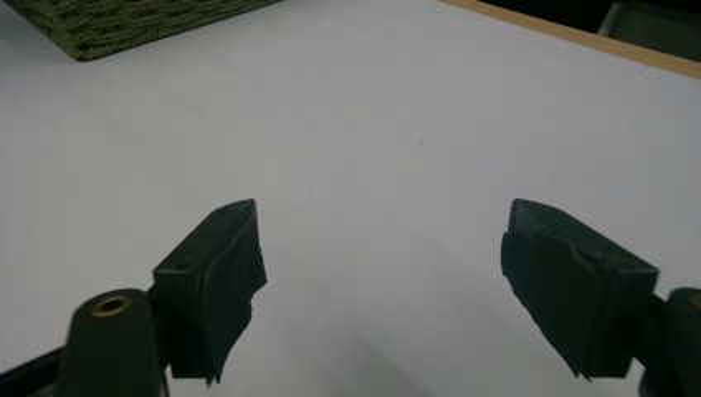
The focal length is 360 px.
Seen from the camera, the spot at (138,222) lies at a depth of 177 mm.
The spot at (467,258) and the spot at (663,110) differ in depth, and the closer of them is the spot at (467,258).
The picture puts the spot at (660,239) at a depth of 179 mm.
